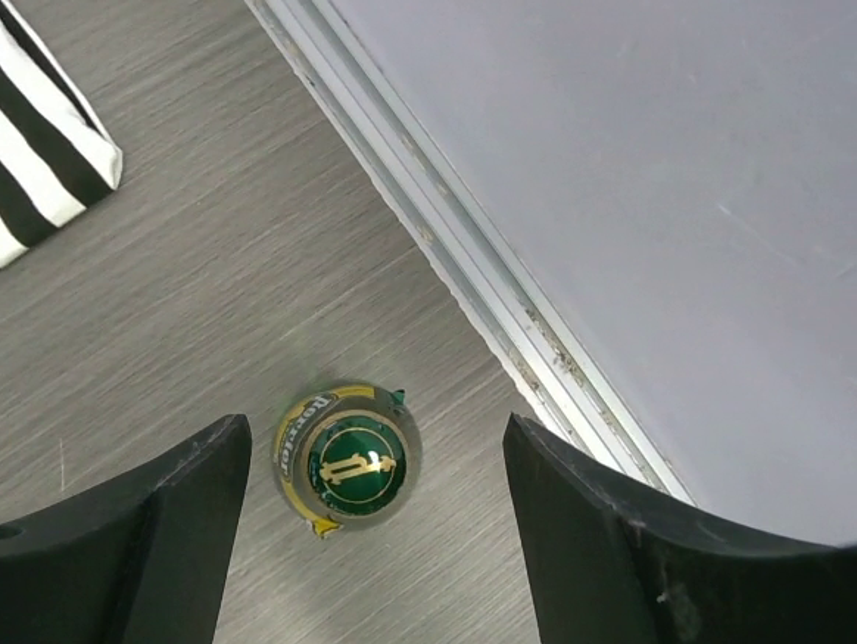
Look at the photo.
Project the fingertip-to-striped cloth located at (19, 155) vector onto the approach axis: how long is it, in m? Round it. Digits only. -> 0.21
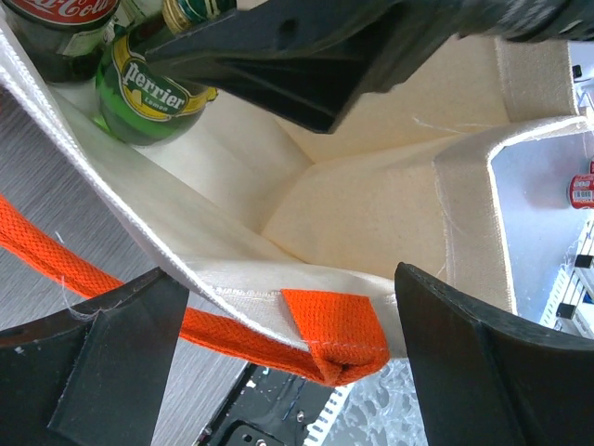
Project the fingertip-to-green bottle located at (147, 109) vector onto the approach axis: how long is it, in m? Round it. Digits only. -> 0.10
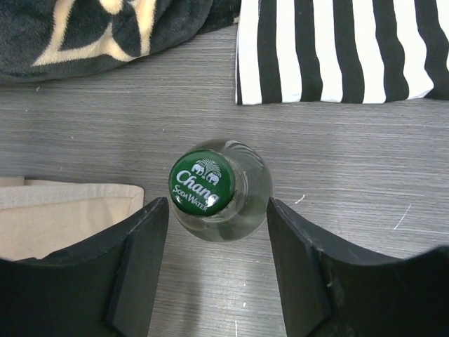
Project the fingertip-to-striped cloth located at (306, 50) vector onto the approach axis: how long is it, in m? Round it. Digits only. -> 0.18
